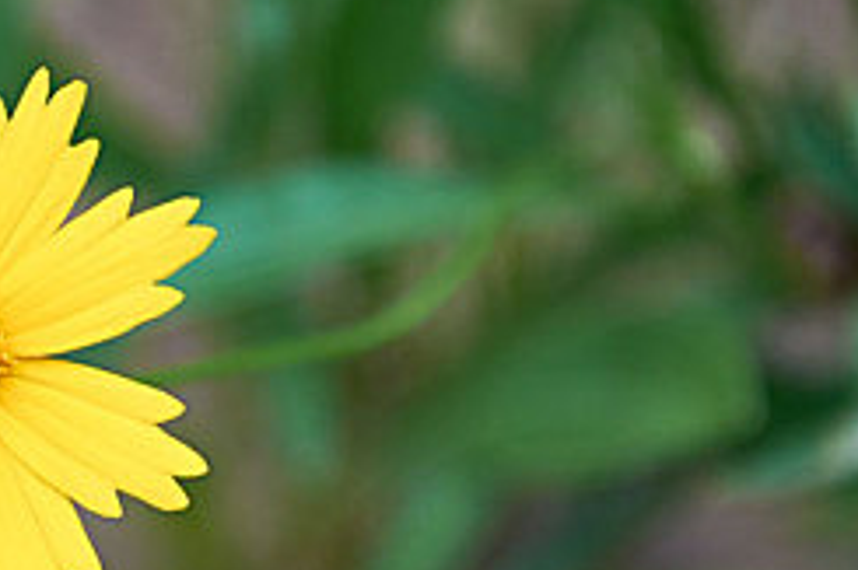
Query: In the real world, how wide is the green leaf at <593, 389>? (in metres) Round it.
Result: 0.02 m
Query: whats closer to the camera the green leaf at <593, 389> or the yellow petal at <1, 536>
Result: The yellow petal
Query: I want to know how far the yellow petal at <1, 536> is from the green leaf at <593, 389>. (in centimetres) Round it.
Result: 11 cm
